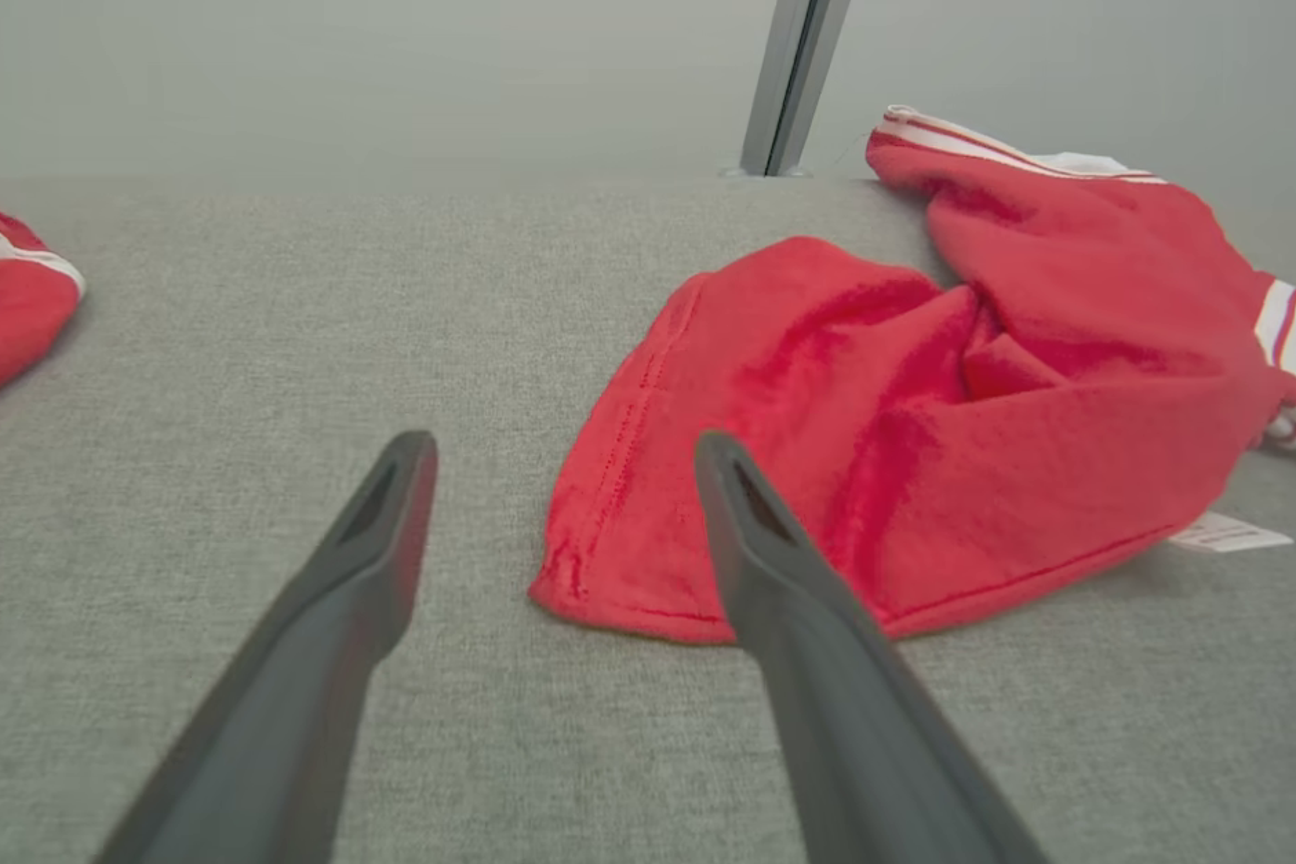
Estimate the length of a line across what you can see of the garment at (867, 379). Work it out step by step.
True span ≈ 13.6 cm
Edges: (780, 243), (1012, 605)
Apparent span = √((1012 - 780)² + (605 - 243)²) = 430 px
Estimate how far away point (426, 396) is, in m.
0.229
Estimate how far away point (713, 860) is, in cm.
14.0
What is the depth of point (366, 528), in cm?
8.1
